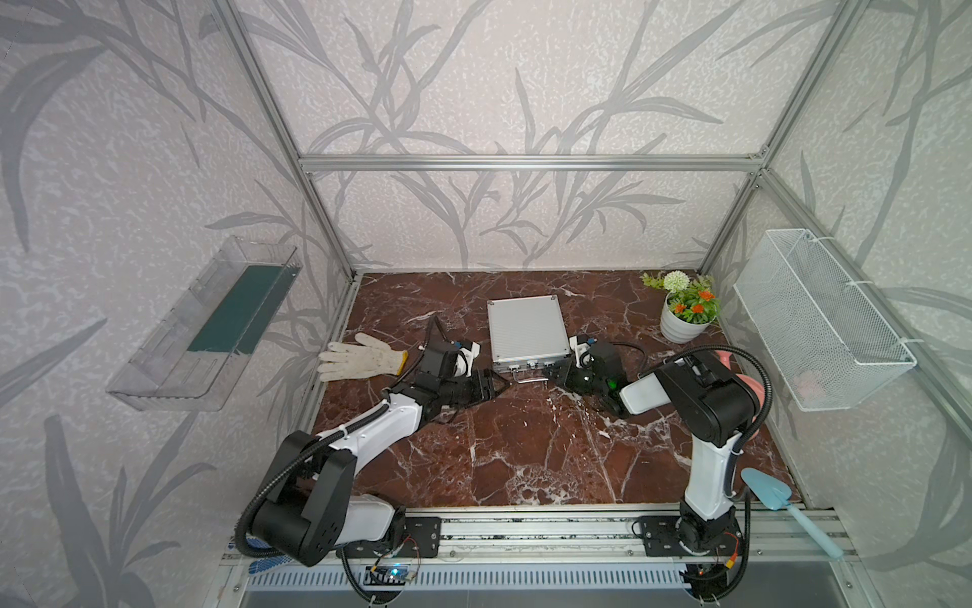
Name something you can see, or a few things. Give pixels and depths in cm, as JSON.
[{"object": "potted artificial flower plant", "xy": [691, 306], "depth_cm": 93.8}, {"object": "white wire mesh basket", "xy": [843, 359], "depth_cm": 61.9}]
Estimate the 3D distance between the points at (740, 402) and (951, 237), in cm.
43.4
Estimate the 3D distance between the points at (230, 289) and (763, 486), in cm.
118.9
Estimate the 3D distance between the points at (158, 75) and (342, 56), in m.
0.33
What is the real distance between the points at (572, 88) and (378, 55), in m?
0.43
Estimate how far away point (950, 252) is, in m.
0.58
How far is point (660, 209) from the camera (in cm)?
110.5
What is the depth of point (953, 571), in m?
0.58
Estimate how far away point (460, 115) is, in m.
0.89
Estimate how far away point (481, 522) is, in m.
0.78
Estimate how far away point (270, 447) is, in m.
0.88
